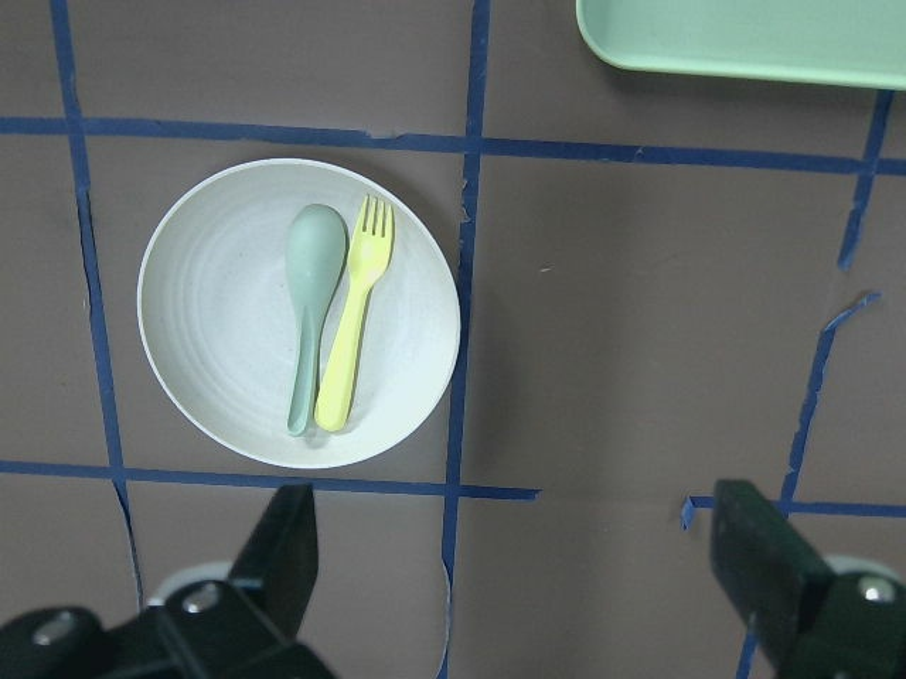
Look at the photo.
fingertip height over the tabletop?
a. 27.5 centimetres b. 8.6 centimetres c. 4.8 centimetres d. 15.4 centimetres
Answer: a
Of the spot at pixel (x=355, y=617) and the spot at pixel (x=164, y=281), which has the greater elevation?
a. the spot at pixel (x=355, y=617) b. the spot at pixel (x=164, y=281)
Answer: b
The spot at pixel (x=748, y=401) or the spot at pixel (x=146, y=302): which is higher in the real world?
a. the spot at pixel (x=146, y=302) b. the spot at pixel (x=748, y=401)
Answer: a
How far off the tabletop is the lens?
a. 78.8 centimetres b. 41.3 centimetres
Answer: b
